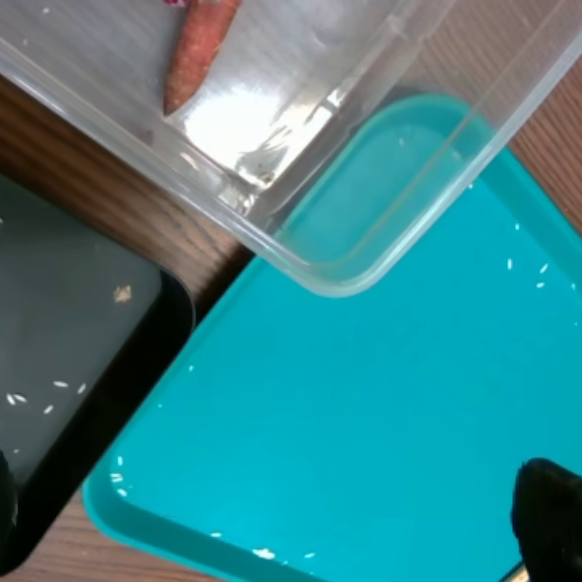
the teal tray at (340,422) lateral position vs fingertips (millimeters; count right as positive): +47
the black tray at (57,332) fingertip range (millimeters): 189
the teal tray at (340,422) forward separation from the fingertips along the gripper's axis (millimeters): 190
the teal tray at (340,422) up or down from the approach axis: down
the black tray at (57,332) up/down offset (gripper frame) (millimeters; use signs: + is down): +57
